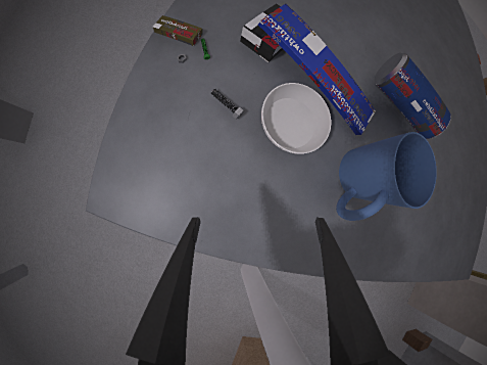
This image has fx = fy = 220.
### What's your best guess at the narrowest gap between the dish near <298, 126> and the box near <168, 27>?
11.2 centimeters

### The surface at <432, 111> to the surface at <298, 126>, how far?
19.5 centimeters

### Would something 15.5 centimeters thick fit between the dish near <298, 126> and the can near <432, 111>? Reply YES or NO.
NO

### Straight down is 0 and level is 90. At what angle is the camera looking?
7°

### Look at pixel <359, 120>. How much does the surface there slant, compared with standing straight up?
78°

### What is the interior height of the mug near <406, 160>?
9.0 centimeters

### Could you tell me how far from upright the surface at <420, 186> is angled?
2°

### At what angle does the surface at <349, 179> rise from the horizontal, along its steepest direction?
87°

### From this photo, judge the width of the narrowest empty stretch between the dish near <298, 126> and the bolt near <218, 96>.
2.0 centimeters

